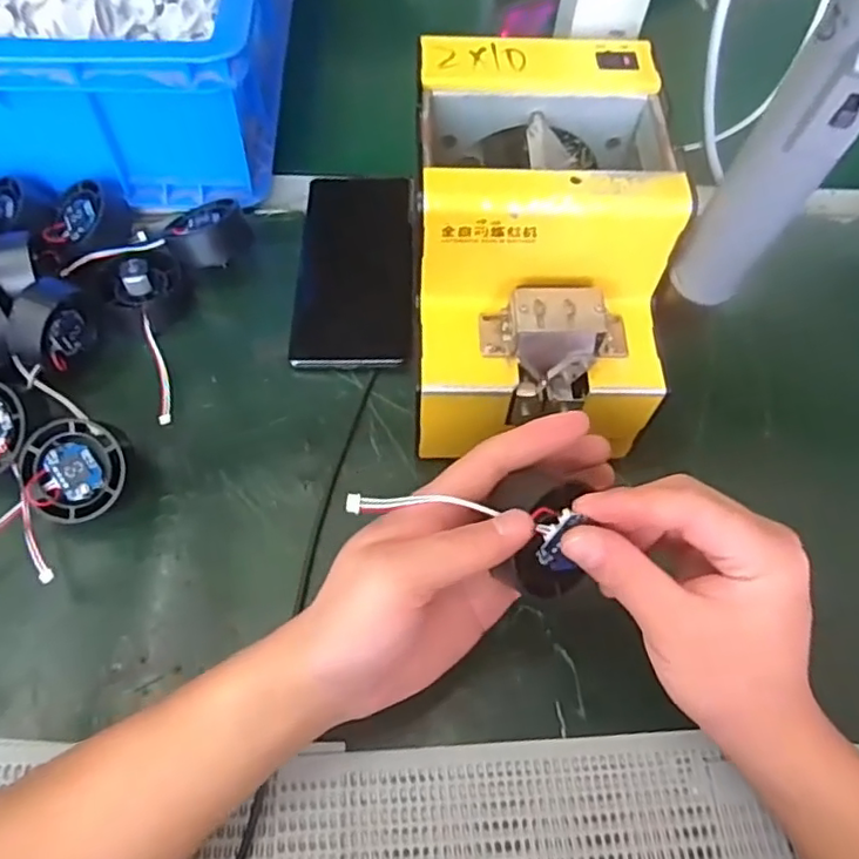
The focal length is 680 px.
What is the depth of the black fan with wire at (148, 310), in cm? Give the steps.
Endpoints: (106, 266), (173, 421)
Physical size ≈ 10.6 cm
Size in the image = √((173 − 106)² + (421 − 266)²) = 169 px
Distance = focal length × physical size ÷ size in the image = 680 × 10.6 ÷ 169 = 42.7 cm
